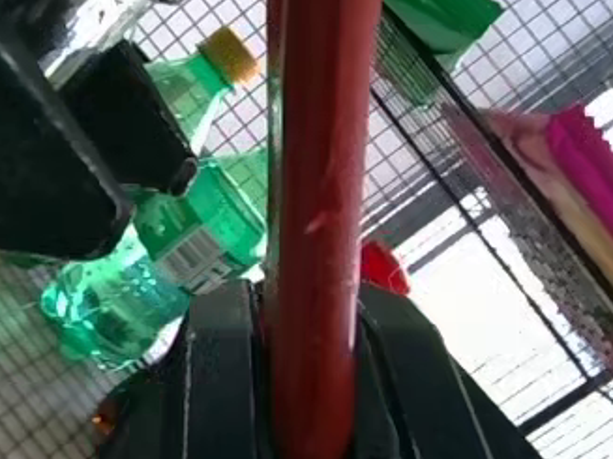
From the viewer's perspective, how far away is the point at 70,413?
0.328m

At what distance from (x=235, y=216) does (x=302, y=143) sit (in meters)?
0.284

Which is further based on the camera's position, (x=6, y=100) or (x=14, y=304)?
(x=14, y=304)

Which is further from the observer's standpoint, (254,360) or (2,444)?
(2,444)

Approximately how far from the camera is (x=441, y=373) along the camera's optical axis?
0.074m

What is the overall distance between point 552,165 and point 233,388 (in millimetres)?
164

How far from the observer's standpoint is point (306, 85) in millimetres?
61

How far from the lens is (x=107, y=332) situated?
35.1 cm

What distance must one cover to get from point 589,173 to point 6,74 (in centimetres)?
17.8

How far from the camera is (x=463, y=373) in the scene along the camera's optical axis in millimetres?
75

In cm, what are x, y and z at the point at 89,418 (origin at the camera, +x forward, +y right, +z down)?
(34.0, -10.2, 8.9)

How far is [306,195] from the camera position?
0.062 meters

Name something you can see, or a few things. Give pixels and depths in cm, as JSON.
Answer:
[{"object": "red handle", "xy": [330, 103], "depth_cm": 6.1}]

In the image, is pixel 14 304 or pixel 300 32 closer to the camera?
pixel 300 32

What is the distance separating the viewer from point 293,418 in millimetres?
66

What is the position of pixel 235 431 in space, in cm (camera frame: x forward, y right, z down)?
(6.6, -0.6, 1.8)

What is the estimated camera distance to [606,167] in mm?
206

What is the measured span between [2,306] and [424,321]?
29.8cm
